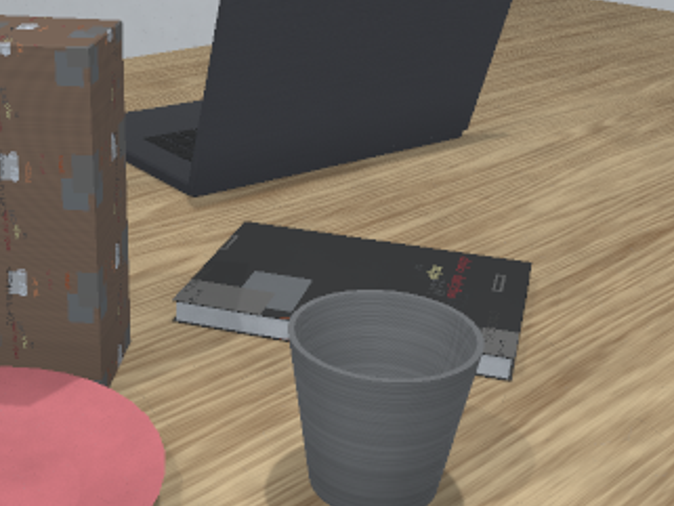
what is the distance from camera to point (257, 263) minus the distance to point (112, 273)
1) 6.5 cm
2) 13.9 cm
2

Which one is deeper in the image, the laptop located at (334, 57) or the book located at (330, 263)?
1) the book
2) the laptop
2

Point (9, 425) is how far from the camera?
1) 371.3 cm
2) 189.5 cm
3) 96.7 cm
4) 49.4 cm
4

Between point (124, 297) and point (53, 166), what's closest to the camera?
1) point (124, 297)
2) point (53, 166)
2

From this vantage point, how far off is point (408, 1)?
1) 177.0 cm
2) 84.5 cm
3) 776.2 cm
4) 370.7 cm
2

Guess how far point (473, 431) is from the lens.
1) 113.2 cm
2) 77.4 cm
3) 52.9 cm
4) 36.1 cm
3

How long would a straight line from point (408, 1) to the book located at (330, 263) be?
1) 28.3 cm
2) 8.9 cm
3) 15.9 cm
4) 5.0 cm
1

